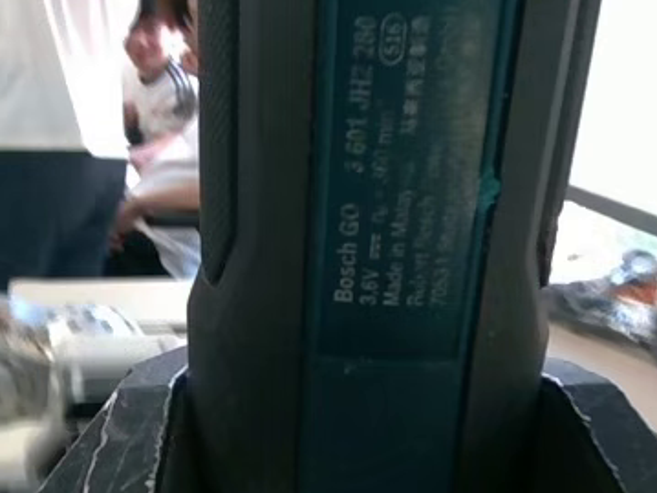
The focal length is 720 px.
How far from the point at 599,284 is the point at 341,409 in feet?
2.322

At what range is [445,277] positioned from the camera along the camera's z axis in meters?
0.061

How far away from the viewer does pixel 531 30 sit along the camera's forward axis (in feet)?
0.193

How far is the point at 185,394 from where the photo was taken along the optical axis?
0.076m

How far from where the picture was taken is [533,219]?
0.063 m

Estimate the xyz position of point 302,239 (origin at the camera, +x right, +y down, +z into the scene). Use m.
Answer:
(-0.002, -0.001, 0.060)

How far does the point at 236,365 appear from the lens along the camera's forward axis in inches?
2.61

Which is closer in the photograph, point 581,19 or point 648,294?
point 581,19

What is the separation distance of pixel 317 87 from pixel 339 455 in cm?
3.3

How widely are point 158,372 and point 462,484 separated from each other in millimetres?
35

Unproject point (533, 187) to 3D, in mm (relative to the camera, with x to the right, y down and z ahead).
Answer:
(17, -5, 62)

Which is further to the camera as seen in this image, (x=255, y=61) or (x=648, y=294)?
(x=648, y=294)

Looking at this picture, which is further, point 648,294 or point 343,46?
point 648,294

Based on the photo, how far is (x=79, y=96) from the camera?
44.93 inches

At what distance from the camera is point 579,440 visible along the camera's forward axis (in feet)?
0.223

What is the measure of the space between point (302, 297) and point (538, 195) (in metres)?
0.022

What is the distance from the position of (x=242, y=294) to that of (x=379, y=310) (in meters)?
0.012

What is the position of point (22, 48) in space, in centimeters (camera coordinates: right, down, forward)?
(-45.6, -29.4, 107.0)

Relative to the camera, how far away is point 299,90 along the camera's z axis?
0.191ft

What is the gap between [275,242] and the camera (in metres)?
0.061
